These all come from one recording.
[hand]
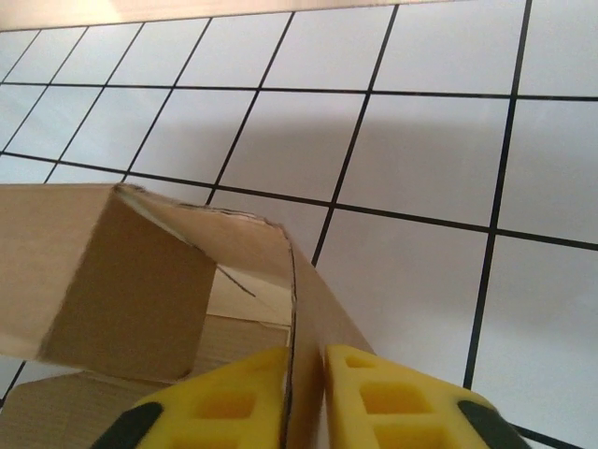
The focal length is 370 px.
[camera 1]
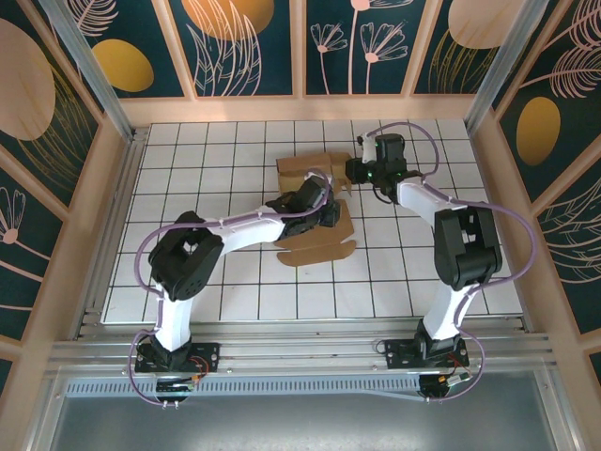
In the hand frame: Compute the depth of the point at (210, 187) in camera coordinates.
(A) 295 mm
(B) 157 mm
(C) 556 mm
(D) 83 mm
A
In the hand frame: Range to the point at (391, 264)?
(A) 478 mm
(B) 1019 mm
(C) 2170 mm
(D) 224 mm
D
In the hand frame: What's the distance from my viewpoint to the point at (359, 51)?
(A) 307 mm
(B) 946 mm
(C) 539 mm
A
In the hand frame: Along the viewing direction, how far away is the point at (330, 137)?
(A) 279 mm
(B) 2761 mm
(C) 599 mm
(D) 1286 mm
A
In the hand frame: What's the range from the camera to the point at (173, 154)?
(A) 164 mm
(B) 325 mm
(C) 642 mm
B
